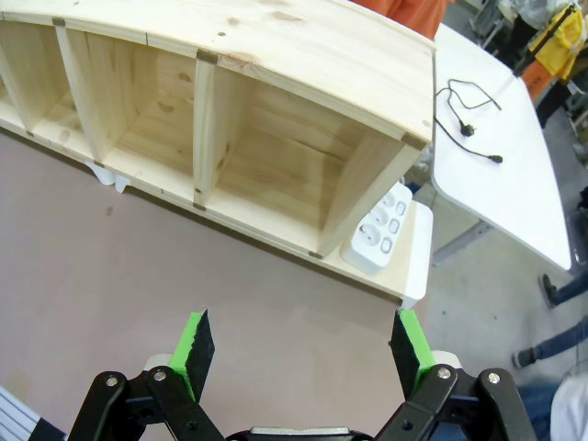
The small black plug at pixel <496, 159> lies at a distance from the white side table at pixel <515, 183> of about 98 mm.
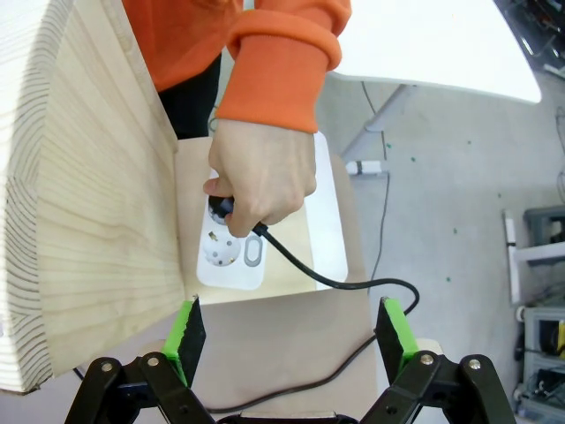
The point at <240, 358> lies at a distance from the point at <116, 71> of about 349 mm.
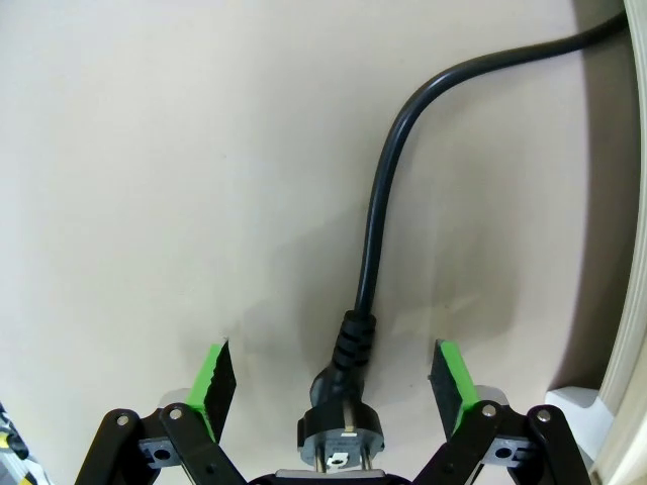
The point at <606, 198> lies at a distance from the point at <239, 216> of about 157 mm.
